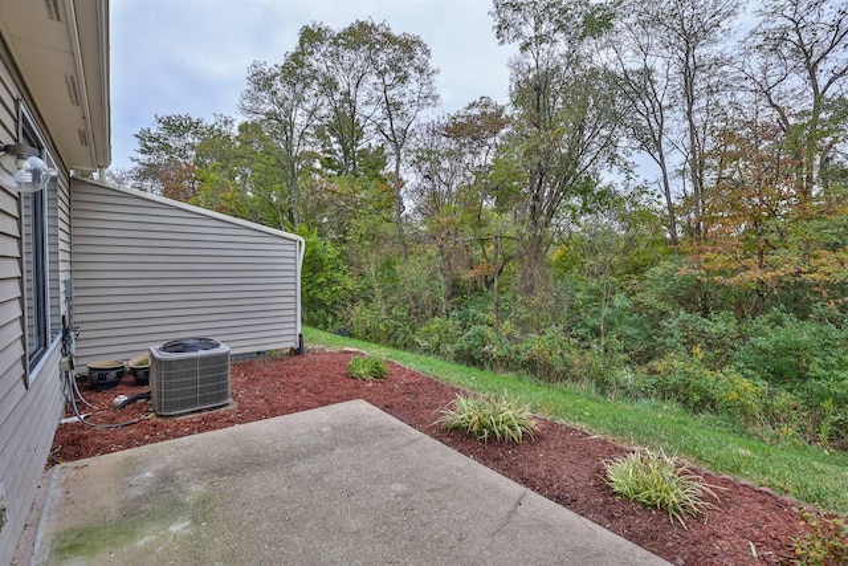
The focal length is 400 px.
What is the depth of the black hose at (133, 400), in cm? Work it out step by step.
Edge pixels: (115, 405), (151, 394)
Physical size ≈ 33.5 cm
Apparent size = √((151 − 115)² + (405 − 394)²) = 38 px
Depth = focal length × physical size / apparent size = 400 × 33.5 / 38 = 352.6 cm
